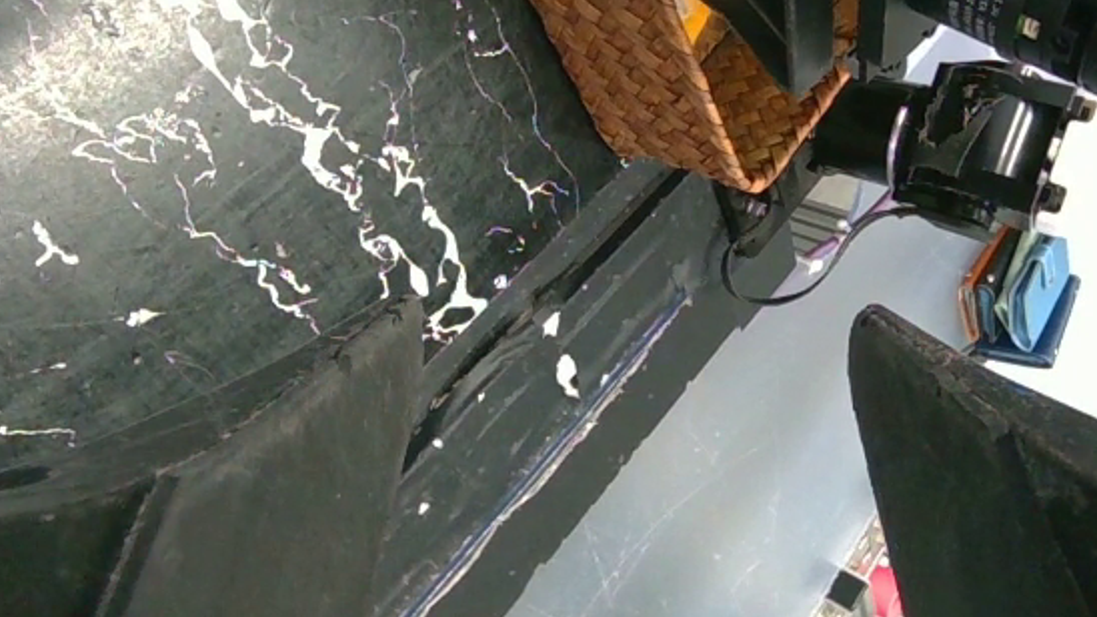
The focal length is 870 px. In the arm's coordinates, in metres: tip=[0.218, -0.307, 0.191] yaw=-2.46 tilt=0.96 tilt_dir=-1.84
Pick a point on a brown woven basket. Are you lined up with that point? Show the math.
Brown woven basket: at (687, 105)
Where the gripper would land if lowered straight down: (188, 126)
Error right in the picture: about 0.150 m
Error up in the picture: about -0.011 m (measured parallel to the ground, though from here the point appears above the landing spot)
Picture right, in the arm's axes = (cos(yaw), sin(yaw)) = (cos(-2.46), sin(-2.46)) = (-0.777, -0.630)
Picture up, in the arm's axes = (-sin(yaw), cos(yaw)) = (0.630, -0.777)
Move = error right * picture right + error up * picture up = 0.150 * (-0.777, -0.630) + (-0.011) * (0.630, -0.777) = (-0.123, -0.086) m
Target = tip + move = (0.218, -0.307) + (-0.123, -0.086) = (0.095, -0.393) m
Distance to move = sqrt((-0.123)^2 + (-0.086)^2) = 0.150 m
Lined up (within 0.02 m)? 0.150 >= 0.02, so no
